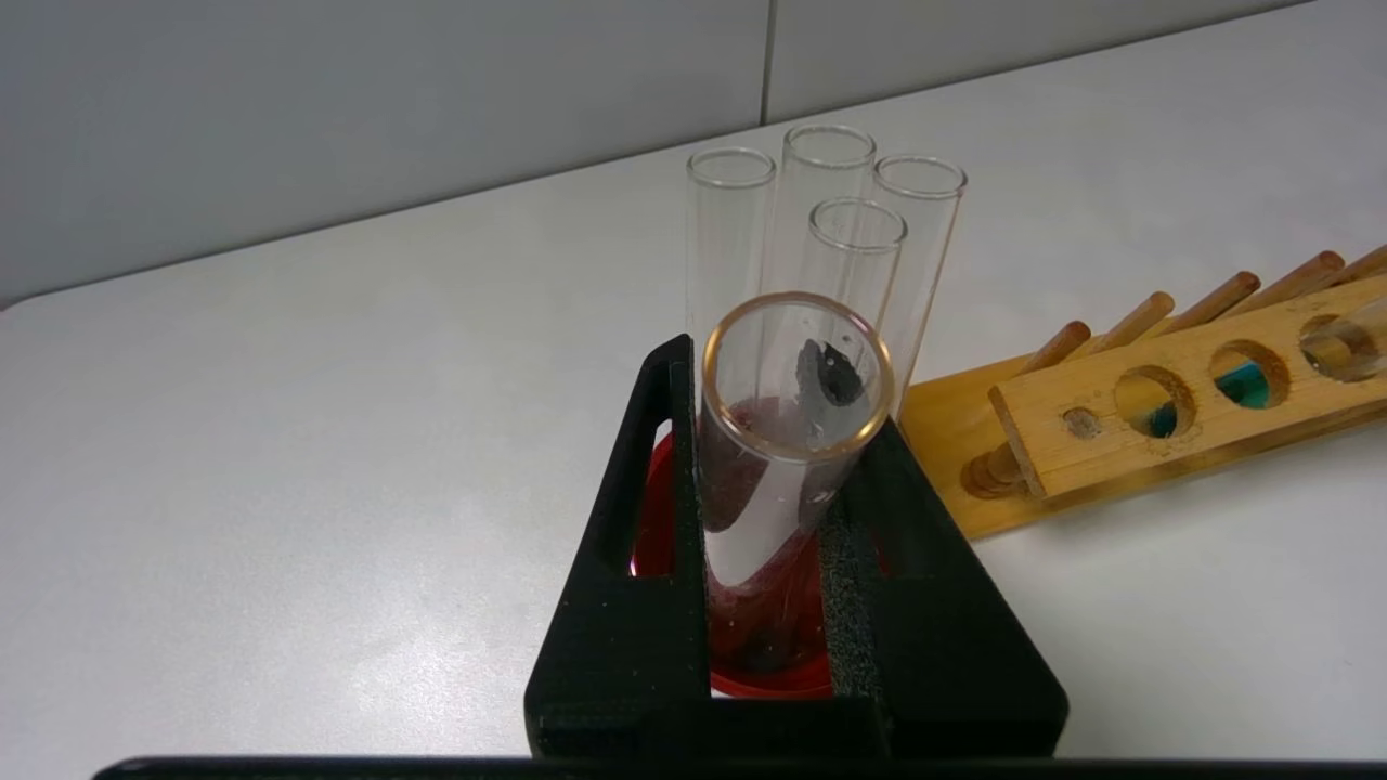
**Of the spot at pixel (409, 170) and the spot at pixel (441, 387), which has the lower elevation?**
spot at pixel (441, 387)

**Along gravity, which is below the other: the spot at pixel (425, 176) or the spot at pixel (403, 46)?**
spot at pixel (425, 176)

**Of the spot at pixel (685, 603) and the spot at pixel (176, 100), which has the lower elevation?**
spot at pixel (176, 100)

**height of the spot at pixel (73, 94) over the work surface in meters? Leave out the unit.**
0.094

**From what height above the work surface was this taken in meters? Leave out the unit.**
0.274

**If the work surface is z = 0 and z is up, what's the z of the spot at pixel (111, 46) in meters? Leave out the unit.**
0.108

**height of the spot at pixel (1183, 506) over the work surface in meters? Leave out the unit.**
0.000

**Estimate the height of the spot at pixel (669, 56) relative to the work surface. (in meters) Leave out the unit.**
0.053

